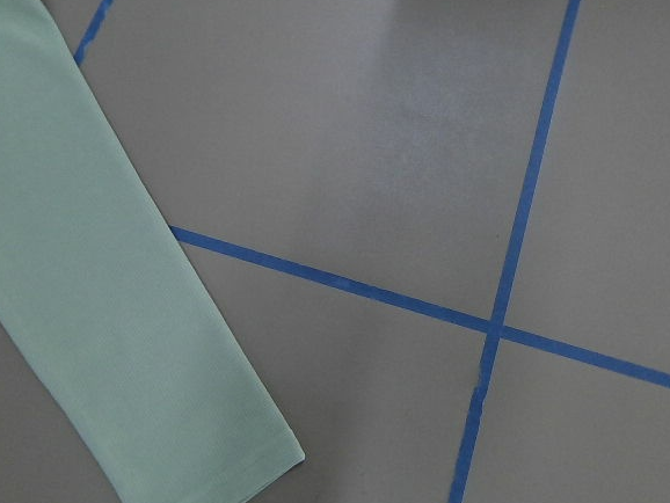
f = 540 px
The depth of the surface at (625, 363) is 40.2 centimetres.
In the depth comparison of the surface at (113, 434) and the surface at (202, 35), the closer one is the surface at (113, 434).
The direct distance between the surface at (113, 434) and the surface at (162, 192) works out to 18.8 centimetres.
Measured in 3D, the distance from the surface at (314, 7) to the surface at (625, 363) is 39.1 centimetres.
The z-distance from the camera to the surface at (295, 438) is 39.4 centimetres.
